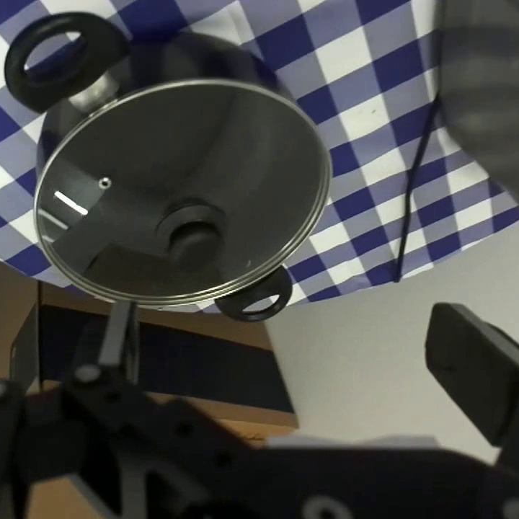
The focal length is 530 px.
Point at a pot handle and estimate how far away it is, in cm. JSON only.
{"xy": [274, 285], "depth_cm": 54.9}
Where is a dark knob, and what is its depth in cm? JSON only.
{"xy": [194, 247], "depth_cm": 40.5}
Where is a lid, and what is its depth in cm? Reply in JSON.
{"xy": [171, 218], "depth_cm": 40.6}
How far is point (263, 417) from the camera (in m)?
0.995
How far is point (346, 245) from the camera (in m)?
0.682
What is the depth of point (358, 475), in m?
0.089
